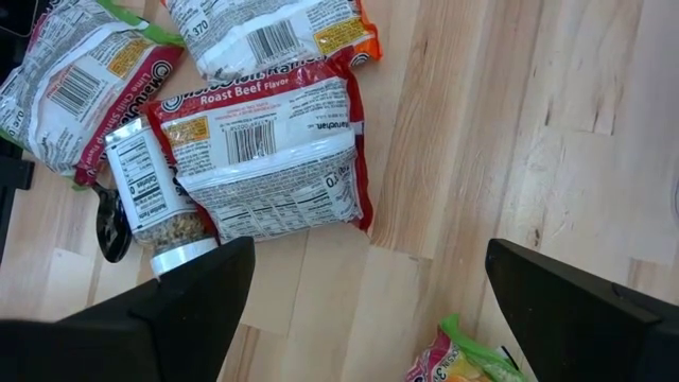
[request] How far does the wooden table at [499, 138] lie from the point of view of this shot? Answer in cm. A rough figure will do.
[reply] roughly 22 centimetres
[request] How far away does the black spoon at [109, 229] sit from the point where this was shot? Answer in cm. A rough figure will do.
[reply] roughly 26 centimetres
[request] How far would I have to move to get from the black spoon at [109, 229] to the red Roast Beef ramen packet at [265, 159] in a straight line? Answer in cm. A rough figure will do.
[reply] roughly 15 centimetres
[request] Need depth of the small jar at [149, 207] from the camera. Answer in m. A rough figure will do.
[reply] roughly 0.23 metres
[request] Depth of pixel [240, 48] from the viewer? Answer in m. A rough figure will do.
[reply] roughly 0.22 metres
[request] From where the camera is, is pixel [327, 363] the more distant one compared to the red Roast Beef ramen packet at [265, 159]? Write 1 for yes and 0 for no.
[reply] 1
